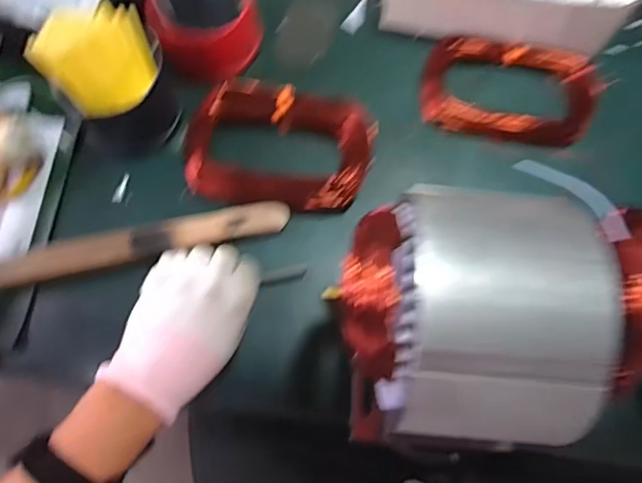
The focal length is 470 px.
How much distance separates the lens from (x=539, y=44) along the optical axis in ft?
1.641

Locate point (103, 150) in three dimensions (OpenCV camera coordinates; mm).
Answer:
(-225, -94, 483)

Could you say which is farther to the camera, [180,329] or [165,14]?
[165,14]

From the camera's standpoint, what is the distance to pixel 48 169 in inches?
18.82

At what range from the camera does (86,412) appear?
0.323 metres

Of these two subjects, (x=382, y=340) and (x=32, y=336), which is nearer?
(x=382, y=340)

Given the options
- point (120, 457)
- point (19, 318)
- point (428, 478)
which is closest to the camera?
point (120, 457)

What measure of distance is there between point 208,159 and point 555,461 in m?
0.445

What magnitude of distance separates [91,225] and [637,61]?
60.6 centimetres

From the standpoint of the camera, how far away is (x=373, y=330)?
10.10 inches

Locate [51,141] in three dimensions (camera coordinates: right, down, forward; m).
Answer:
(-0.280, -0.103, 0.483)

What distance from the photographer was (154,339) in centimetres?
34.7

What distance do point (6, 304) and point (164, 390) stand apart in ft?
0.676

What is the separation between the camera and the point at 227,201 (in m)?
0.472

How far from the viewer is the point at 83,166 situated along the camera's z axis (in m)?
0.482

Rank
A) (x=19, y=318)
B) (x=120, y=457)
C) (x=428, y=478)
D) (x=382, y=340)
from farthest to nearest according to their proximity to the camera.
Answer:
(x=428, y=478) > (x=19, y=318) > (x=120, y=457) > (x=382, y=340)

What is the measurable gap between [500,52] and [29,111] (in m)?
0.505

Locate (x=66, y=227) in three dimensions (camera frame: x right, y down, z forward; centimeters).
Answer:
(-25.3, -1.4, 46.3)

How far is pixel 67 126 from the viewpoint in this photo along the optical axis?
488 millimetres

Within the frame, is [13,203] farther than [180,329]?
Yes

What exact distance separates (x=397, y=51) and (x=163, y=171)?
293 mm

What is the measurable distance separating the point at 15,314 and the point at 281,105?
0.322m

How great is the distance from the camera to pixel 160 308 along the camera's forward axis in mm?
353
